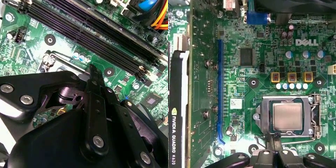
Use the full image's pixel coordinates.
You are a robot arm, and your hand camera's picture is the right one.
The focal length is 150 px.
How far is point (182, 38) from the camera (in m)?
0.15
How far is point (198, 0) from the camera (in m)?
0.11
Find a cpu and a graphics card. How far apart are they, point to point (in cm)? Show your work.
Cpu: at (288, 115), depth ≈ 16.2 cm
Graphics card: at (178, 112), depth ≈ 9.6 cm
Gap in the image plane ≈ 8.5 cm
Depth gap = 16.2 − 9.6 = 6.6 cm
Straight-line distance = √(gap in the image plane² + depth gap²) = √(8.5² + 6.6²) = 10.8 cm
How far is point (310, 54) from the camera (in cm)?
17.1
